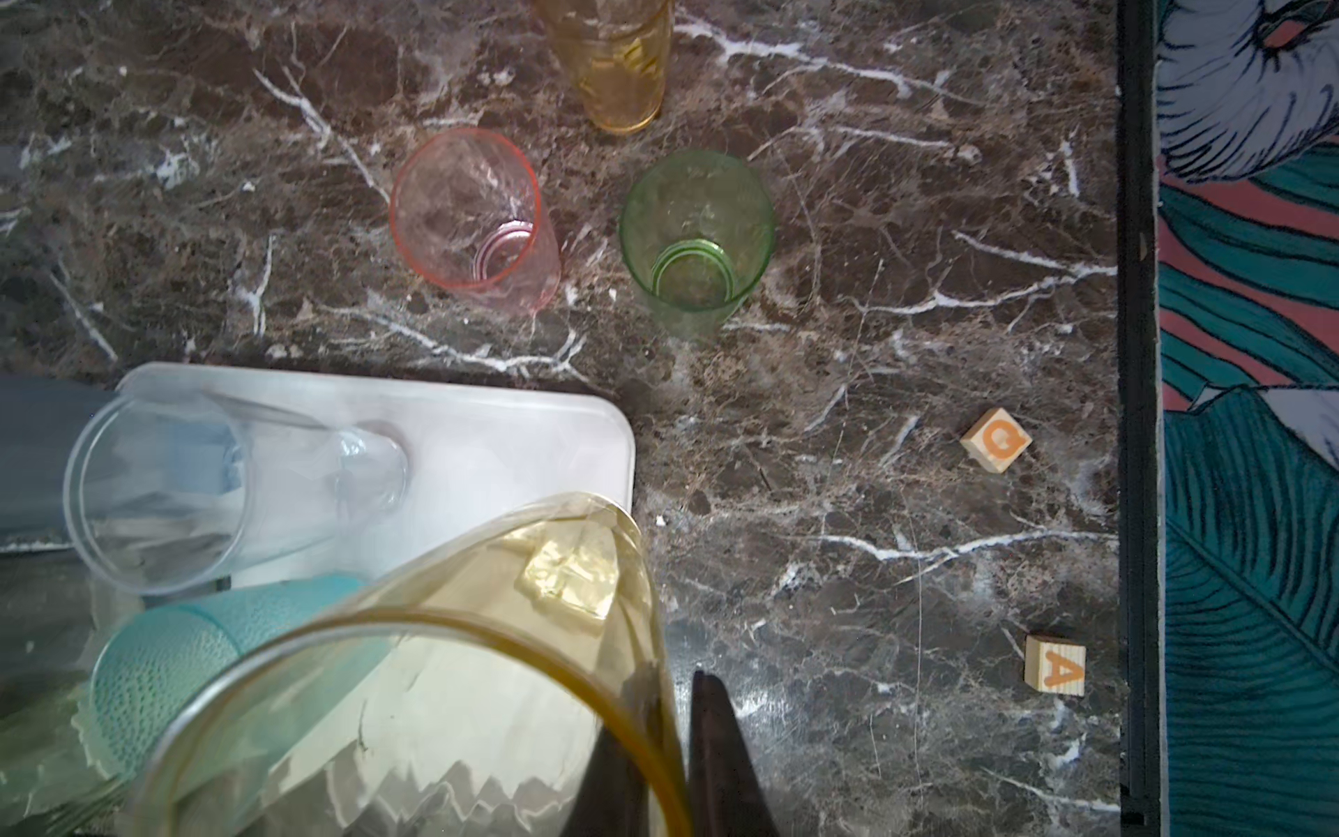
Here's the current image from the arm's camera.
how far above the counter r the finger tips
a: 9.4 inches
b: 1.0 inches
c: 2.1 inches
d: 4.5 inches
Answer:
a
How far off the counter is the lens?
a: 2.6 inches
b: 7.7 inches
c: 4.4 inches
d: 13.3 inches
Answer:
d
